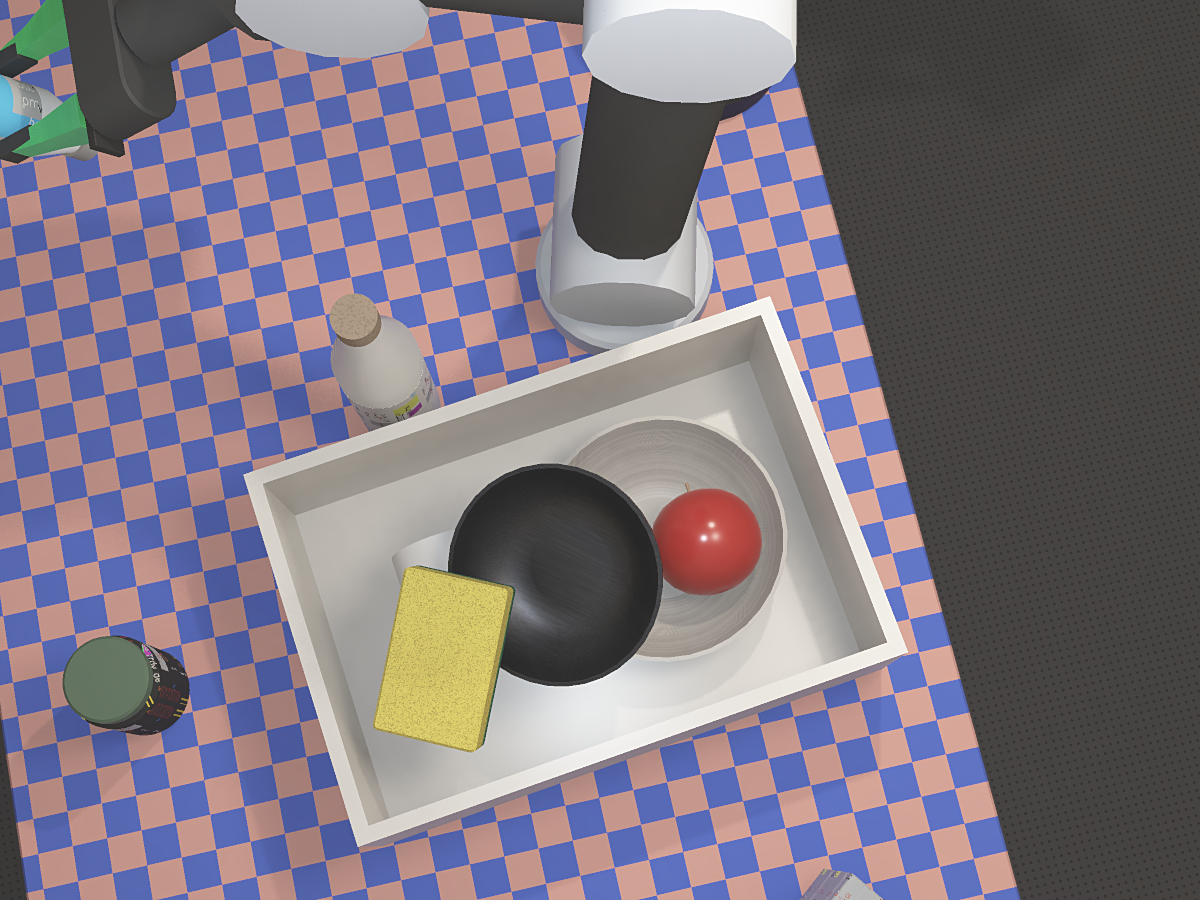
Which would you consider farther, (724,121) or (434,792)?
(724,121)

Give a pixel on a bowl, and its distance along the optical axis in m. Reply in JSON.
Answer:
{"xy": [563, 570], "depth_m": 1.164}

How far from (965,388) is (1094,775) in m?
0.45

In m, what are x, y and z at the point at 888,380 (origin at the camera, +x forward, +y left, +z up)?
(1.962, -0.332, 0.080)

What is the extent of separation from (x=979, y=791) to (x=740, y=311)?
0.38m

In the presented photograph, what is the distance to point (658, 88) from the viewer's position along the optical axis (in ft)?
2.77

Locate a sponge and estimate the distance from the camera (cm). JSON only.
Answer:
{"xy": [444, 658], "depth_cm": 111.8}

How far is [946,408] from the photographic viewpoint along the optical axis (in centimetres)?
195.4

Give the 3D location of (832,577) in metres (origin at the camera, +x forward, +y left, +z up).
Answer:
(1.246, -0.170, -0.093)

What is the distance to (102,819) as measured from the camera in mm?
1222

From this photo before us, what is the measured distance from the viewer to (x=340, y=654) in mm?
1243

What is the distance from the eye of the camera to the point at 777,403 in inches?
48.33

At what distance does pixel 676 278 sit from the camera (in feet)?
3.81

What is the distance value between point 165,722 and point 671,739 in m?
0.36

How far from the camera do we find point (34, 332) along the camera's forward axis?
4.276ft

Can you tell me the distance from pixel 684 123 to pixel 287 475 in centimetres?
39.4

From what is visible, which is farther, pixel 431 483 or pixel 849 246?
pixel 849 246

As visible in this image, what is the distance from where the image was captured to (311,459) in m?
1.16

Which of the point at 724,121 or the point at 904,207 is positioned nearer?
the point at 724,121
